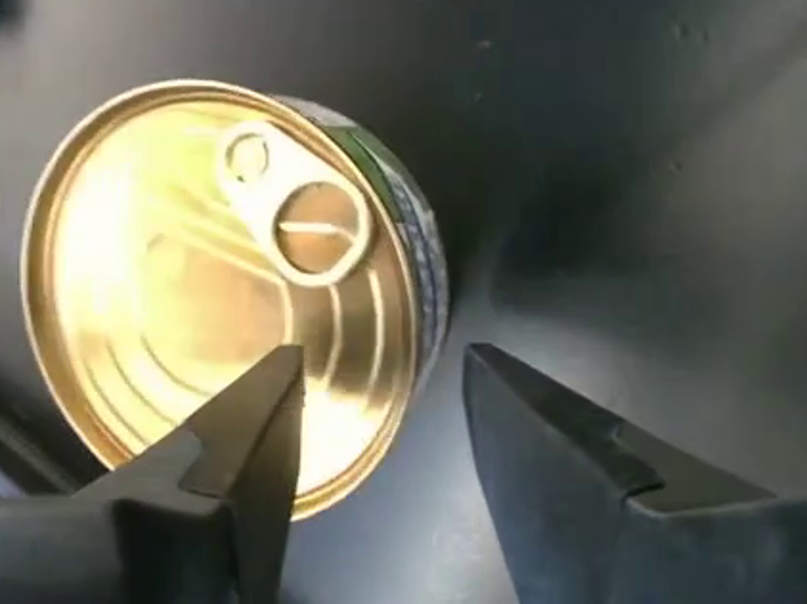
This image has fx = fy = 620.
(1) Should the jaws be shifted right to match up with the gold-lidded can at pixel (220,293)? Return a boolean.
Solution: False
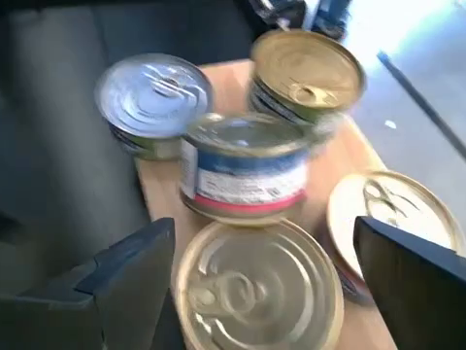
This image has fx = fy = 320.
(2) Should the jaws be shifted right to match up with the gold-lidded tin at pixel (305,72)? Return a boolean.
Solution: True
